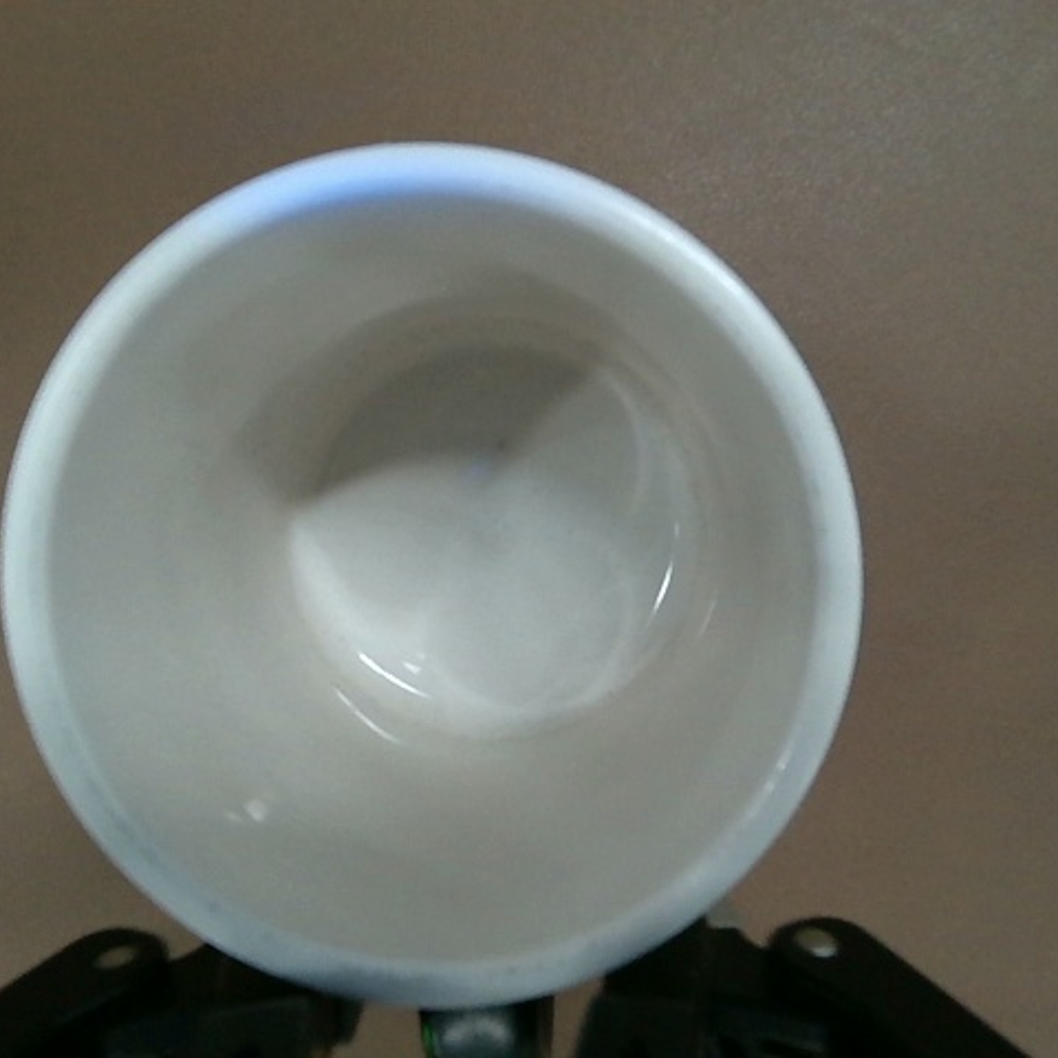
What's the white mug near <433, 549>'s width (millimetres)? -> approximately 95 millimetres
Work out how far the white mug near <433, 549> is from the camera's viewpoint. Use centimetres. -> approximately 17.5 centimetres
